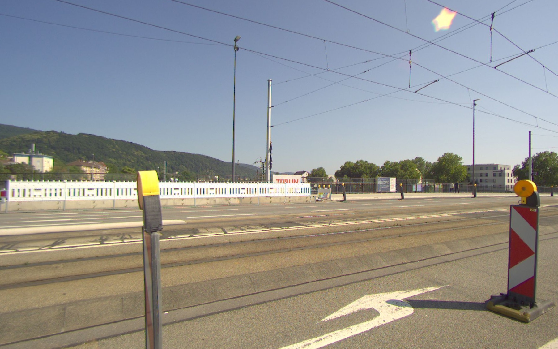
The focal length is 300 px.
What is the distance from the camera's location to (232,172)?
79.4ft

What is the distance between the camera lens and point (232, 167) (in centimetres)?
2411

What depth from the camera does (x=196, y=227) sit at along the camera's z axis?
772cm

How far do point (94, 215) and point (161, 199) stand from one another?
5795mm

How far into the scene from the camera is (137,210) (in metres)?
14.1

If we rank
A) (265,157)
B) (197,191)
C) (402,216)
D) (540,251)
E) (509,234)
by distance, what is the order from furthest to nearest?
(265,157) → (197,191) → (402,216) → (540,251) → (509,234)

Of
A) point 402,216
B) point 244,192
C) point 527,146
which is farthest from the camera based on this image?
point 527,146

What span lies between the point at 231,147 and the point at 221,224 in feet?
52.8

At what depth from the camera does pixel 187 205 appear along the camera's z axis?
56.7 ft

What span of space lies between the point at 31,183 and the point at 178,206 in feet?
22.6

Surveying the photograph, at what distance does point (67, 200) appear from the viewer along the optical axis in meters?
15.6

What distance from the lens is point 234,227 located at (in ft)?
26.0

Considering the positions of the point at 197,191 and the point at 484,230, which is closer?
the point at 484,230

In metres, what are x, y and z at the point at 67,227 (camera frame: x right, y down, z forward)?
(-5.38, 1.29, 7.85)

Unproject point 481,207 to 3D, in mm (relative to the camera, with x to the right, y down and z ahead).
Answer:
(9323, 1443, 13834)

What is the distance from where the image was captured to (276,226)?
7.86 m

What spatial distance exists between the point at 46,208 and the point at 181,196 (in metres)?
6.39

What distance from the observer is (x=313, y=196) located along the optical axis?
2715 centimetres

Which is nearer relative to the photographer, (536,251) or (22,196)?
(536,251)

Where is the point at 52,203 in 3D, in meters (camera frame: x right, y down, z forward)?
(-11.19, 1.37, 15.27)

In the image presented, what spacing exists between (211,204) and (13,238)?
12280mm

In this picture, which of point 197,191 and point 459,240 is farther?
point 197,191

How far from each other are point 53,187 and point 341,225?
14692mm
